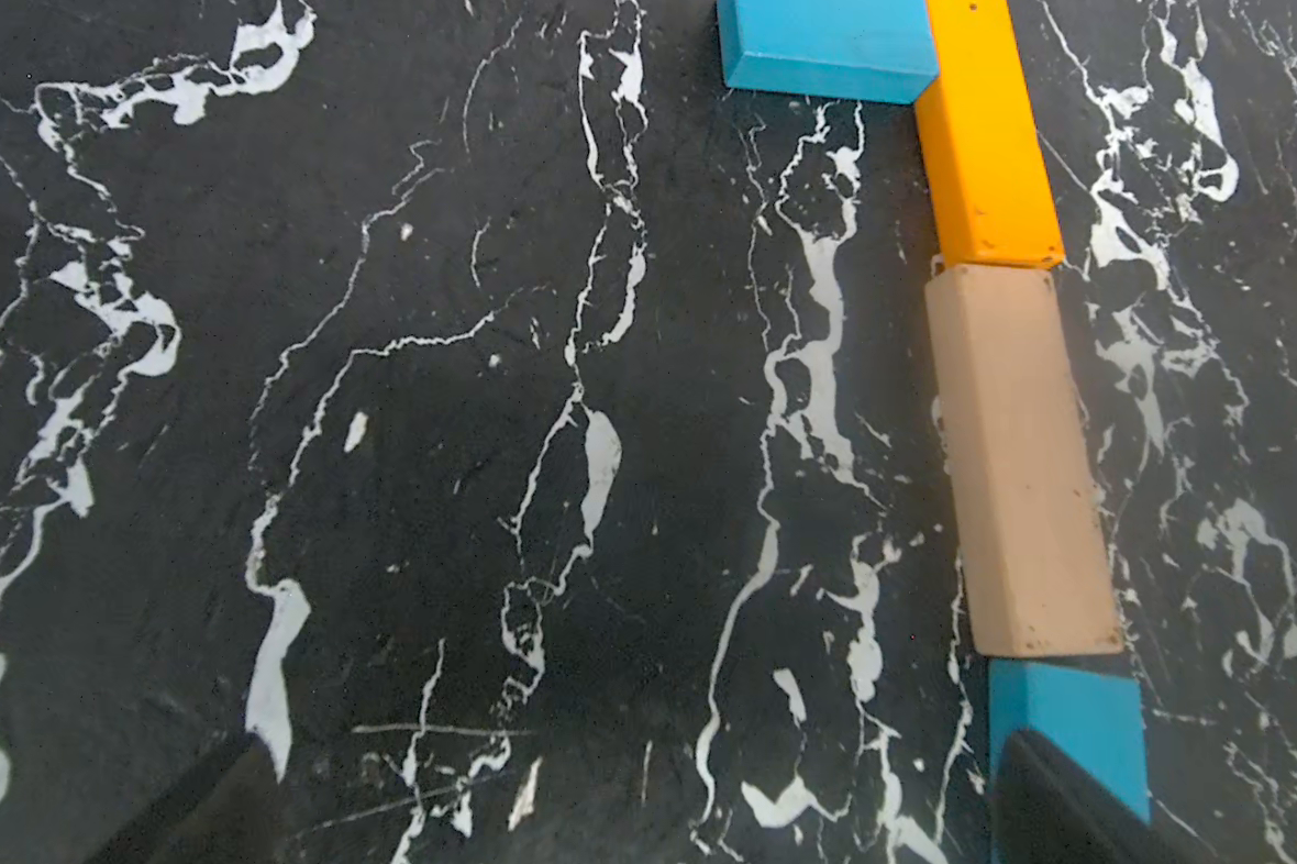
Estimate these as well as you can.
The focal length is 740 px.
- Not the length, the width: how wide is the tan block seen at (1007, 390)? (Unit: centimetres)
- 3.3 cm
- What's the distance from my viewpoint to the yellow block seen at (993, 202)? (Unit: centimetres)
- About 20.0 cm from the camera.
